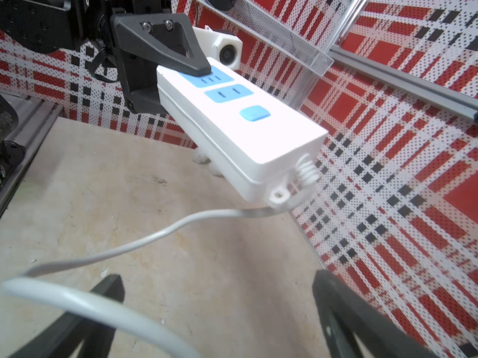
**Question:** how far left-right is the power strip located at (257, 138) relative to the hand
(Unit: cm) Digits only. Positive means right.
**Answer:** +2.1

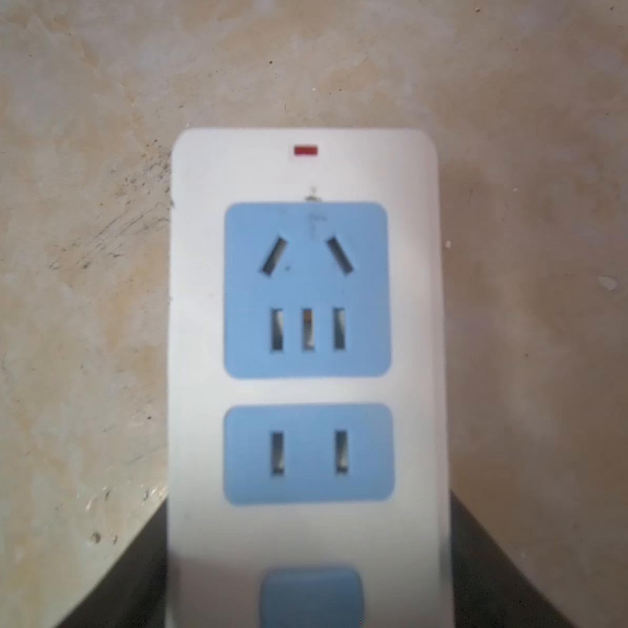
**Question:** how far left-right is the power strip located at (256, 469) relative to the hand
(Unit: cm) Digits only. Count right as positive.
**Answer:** -1.0

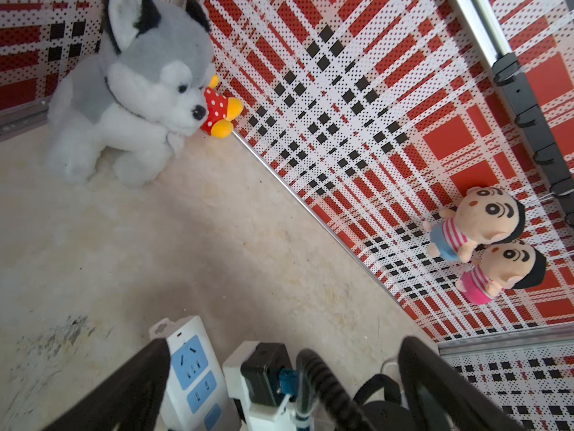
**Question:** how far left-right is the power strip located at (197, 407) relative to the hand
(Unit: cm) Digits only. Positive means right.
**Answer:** -8.2

